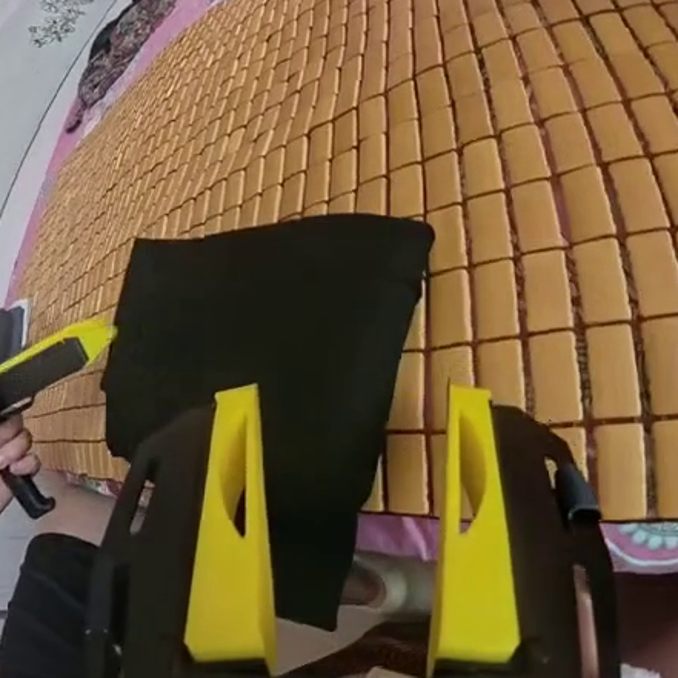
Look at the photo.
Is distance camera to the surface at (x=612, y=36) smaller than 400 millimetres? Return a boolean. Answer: true
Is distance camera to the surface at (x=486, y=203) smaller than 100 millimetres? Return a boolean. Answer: false
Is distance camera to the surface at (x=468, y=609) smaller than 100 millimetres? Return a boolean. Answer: true
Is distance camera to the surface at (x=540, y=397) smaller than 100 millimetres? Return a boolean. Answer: false
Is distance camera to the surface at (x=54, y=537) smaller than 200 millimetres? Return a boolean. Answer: false
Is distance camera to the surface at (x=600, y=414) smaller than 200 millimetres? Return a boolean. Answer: true
